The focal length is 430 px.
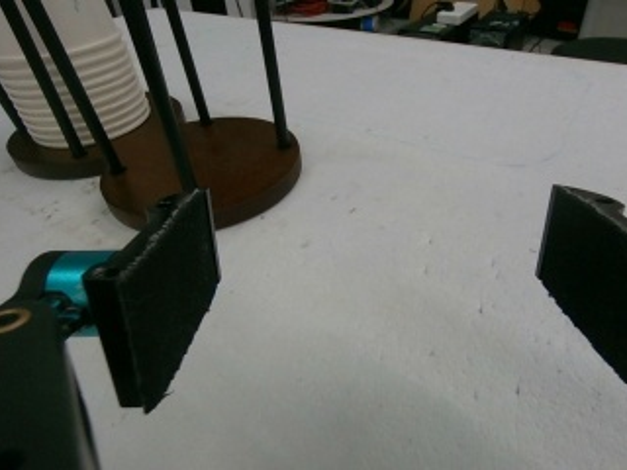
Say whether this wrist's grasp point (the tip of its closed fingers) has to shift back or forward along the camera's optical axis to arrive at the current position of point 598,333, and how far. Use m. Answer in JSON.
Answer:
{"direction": "back", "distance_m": 0.028}

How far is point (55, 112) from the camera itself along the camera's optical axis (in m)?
0.24

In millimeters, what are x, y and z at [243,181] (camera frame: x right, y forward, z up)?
(-35, 219, 27)

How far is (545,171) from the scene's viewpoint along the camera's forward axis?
0.22 m

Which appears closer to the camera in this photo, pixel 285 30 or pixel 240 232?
pixel 240 232

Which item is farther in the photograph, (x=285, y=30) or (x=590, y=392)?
(x=285, y=30)

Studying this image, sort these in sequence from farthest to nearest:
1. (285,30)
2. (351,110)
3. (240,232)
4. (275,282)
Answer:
(285,30)
(351,110)
(240,232)
(275,282)

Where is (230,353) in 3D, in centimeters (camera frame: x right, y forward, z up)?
(-2.9, 15.3, -4.2)

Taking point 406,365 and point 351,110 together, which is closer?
point 406,365

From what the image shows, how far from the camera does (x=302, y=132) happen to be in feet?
0.92

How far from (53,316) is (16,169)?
0.846ft

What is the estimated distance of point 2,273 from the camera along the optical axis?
0.653ft

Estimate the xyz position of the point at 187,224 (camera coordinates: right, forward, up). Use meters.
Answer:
(-0.026, 0.092, 0.002)

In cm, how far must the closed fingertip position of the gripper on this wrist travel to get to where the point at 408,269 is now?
6.9

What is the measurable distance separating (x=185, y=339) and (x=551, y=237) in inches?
3.45

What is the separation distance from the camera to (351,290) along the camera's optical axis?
0.17 metres

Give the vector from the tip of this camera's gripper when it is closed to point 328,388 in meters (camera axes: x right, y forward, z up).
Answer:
(-0.012, 0.027, -0.044)

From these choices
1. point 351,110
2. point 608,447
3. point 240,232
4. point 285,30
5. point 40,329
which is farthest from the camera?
point 285,30

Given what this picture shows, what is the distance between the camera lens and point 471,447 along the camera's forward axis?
0.12m

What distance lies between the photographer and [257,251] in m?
0.19

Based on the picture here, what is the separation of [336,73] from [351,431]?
30.7cm

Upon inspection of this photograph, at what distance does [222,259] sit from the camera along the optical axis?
0.631 feet

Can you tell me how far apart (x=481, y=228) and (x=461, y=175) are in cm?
4.5

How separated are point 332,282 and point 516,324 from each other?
0.235 feet

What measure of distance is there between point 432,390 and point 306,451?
0.04m

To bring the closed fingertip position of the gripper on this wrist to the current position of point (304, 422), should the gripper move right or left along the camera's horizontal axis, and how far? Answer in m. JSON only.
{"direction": "left", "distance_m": 0.020}

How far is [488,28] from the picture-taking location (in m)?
1.52
